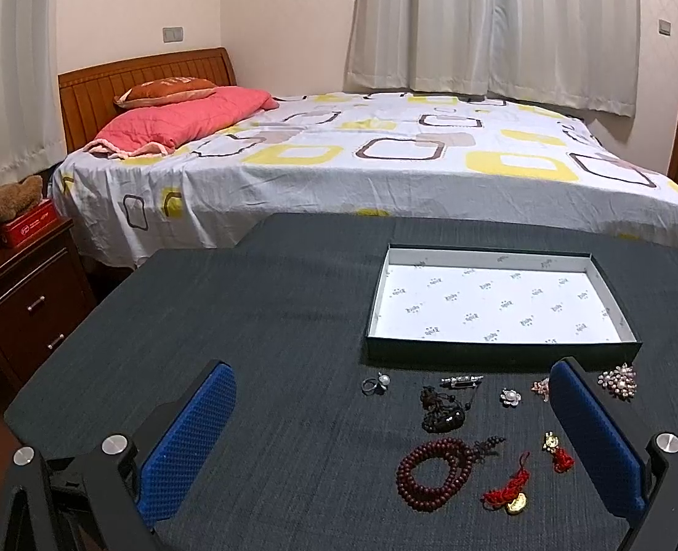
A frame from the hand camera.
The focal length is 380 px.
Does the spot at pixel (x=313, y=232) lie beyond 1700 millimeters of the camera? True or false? false
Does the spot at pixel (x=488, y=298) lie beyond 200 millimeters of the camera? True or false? true
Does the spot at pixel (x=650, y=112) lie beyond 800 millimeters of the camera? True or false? true
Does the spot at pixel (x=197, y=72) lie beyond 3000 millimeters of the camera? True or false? false
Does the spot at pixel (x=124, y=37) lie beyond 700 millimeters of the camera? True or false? true
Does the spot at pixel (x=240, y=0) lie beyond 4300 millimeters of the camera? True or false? false
